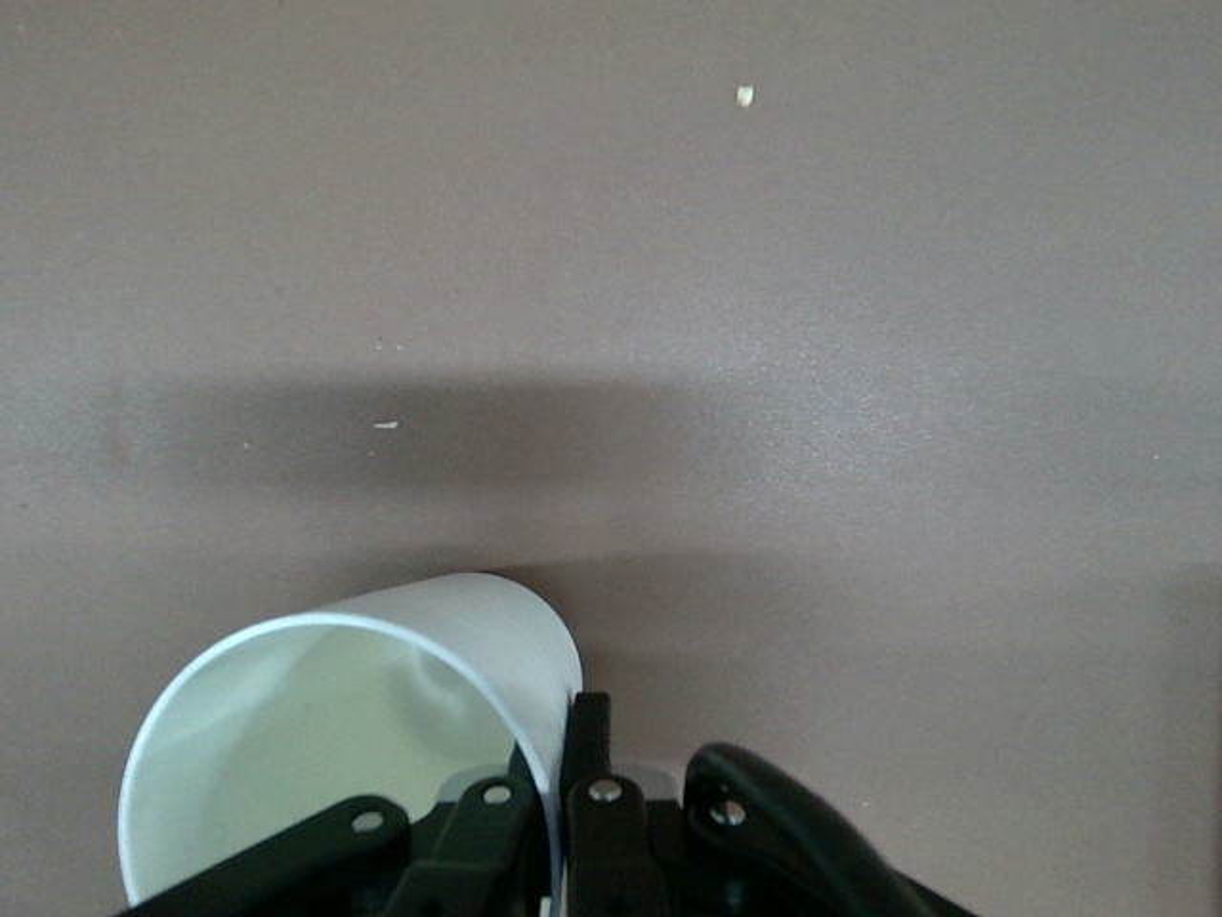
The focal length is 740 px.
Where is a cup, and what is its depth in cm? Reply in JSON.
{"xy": [401, 688], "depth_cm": 20.0}
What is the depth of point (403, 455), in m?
0.20
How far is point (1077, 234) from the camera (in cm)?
18.7
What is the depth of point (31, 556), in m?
0.20
